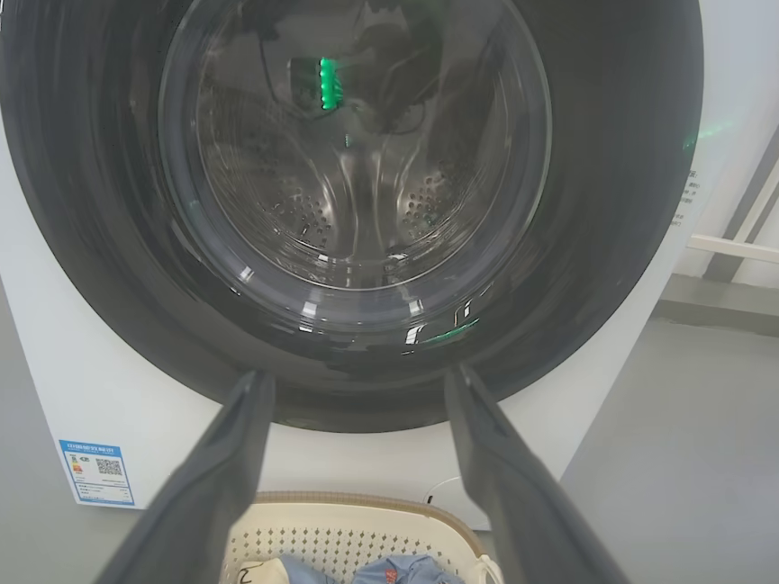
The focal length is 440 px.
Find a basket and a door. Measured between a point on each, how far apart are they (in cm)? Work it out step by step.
Basket: pixel (336, 525), depth ≈ 48.4 cm
Door: pixel (66, 210), depth ≈ 31.9 cm
Difference in the image plane ≈ 35.5 cm
Depth difference = 48.4 − 31.9 = 16.5 cm
Total distance = √(difference in the image plane² + depth difference²) = √(35.5² + 16.5²) = 39.1 cm
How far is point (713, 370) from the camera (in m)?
1.115
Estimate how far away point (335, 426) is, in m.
0.433
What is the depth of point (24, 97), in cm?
27.8
